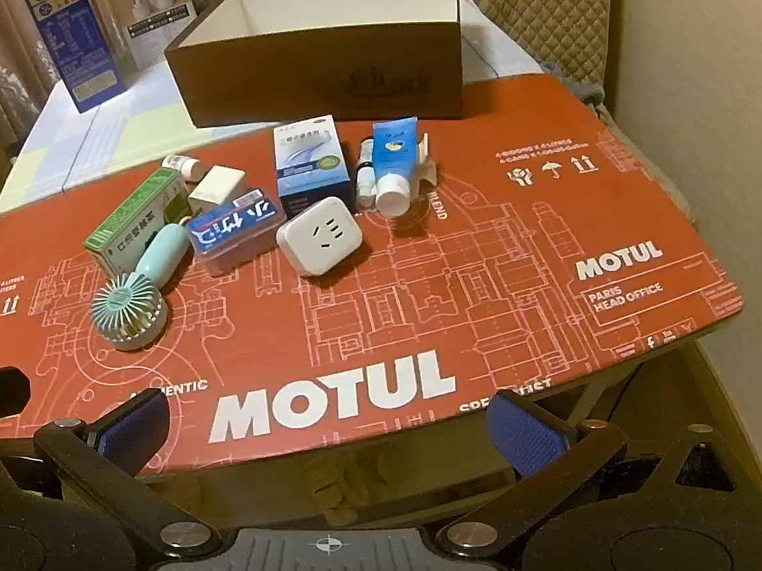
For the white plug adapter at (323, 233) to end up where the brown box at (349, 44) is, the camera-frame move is 3 cm to the right, 21 cm up and 8 cm forward.
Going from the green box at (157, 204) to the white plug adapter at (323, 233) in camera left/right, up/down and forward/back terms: 16 cm to the right, 4 cm down and 6 cm back.
